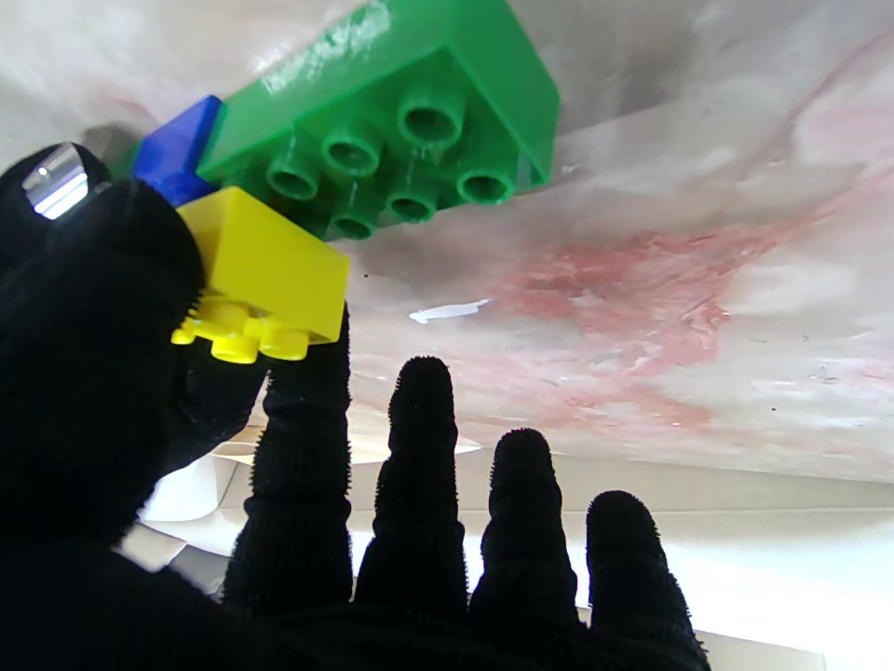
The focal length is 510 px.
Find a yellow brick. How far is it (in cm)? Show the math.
Position in the image: (264, 269)
Edges: (259, 354), (264, 204)
Apparent size = sqrt((264 - 259)**2 + (354 - 204)**2) = 150 px
Real size ~ 3.0 cm
Depth = focal length * real size / apparent size = 510 * 3.0 / 150 = 10.2 cm
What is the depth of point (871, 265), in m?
0.124
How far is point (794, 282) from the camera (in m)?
0.137
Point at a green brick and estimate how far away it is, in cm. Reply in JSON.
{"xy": [389, 121], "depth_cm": 8.1}
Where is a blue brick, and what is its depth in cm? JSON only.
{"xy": [177, 155], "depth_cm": 10.6}
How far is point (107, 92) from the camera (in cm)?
11.3
